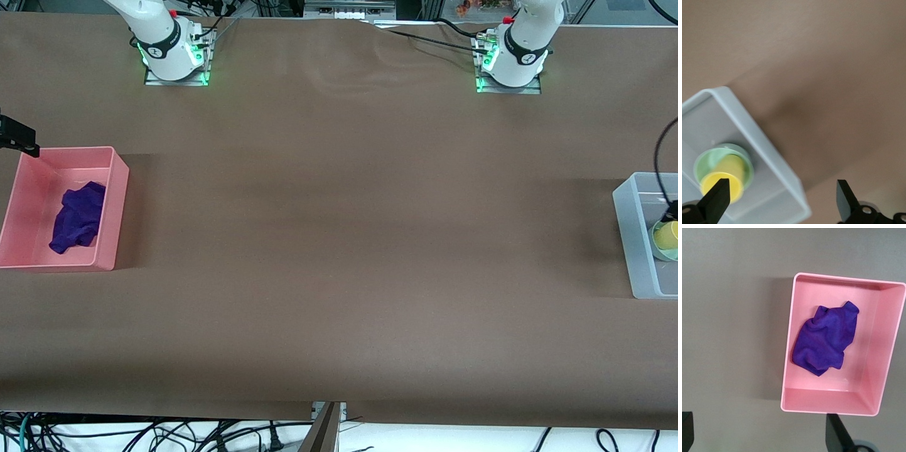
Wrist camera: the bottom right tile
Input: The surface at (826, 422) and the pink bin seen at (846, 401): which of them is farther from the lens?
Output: the pink bin seen at (846, 401)
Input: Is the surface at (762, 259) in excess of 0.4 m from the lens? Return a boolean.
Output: true
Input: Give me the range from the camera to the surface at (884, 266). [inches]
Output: 22.3 in
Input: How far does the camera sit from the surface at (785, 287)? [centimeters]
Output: 55.6 cm
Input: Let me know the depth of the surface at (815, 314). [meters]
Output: 0.564 m
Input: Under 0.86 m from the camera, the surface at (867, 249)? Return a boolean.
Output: true
